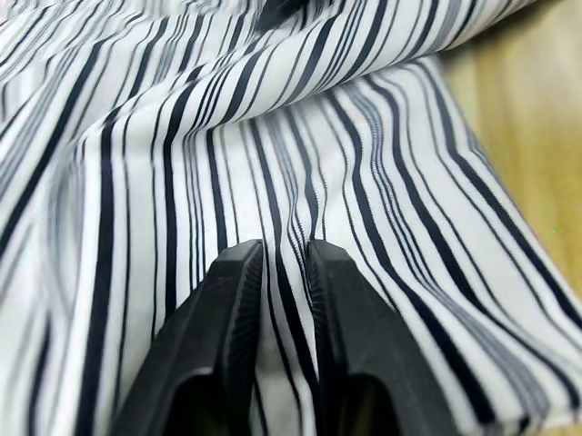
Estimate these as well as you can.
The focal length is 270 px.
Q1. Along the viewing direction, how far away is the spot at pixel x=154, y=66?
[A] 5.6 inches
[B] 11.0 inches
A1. [A]

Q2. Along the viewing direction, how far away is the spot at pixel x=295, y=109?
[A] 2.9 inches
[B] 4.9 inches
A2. [B]

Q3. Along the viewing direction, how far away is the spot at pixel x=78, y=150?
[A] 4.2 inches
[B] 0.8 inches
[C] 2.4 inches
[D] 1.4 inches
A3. [A]

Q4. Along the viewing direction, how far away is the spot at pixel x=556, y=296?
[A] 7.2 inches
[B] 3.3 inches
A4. [B]

